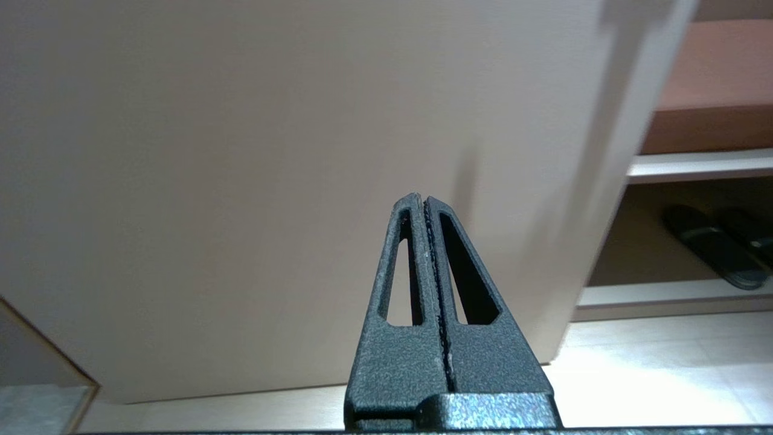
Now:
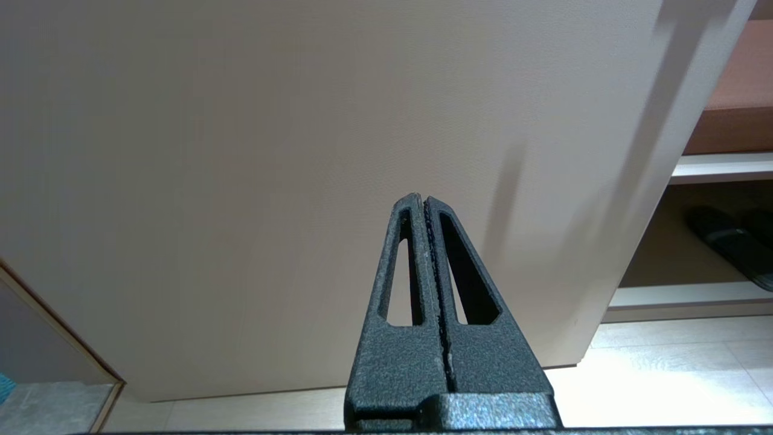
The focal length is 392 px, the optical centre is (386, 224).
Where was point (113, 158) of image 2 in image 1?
[69, 161]
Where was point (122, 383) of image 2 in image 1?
[97, 385]
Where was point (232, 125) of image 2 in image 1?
[185, 128]
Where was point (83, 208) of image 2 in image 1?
[42, 211]
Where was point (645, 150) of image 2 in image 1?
[599, 149]
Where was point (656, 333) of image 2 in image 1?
[630, 331]
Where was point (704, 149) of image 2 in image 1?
[668, 148]
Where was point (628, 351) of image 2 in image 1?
[602, 349]
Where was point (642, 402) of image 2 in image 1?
[613, 400]
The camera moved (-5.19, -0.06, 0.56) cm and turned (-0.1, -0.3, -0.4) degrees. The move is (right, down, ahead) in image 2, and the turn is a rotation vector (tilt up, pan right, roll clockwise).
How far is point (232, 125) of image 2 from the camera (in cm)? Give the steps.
Match in image 1: (185, 128)
Lens distortion: small
With the camera's turn undone = (185, 128) rotated by (0.1, 0.3, 0.4) degrees = (188, 126)
Shift in x = 188 − 232 = -44 px
Pixels from centre = 188 − 386 = -198 px
Depth = (focal length × move right − pixels from centre × move ahead) / shift = (392 × (-5.19) − (-198) × 0.56) / (-44) = (-2034.48 − (-110.88)) / (-44) = -1923.6 / (-44) = 43.7 cm
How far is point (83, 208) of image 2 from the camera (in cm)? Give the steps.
Match in image 1: (42, 211)
Lens distortion: small
With the camera's turn undone = (42, 211) rotated by (0.1, 0.3, 0.4) degrees = (46, 208)
Shift in x = 46 − 83 = -37 px
Pixels from centre = 46 − 386 = -340 px
Depth = (focal length × move right − pixels from centre × move ahead) / shift = (392 × (-5.19) − (-340) × 0.56) / (-37) = (-2034.48 − (-190.4)) / (-37) = -1844.08 / (-37) = 49.8 cm
